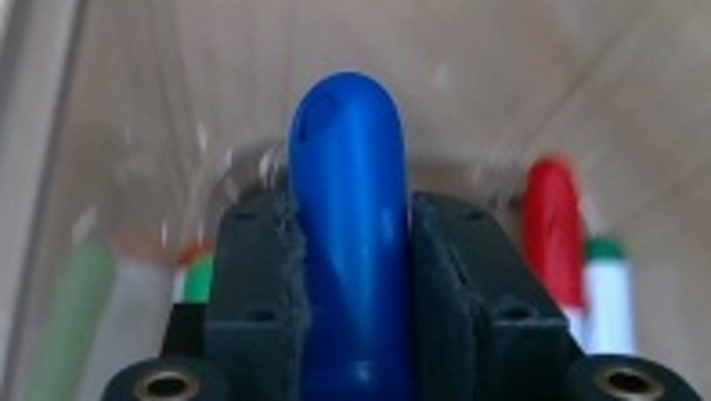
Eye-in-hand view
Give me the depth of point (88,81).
111 mm.

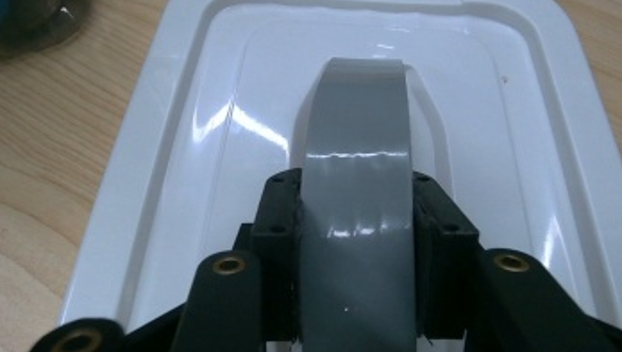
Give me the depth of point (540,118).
151 mm.

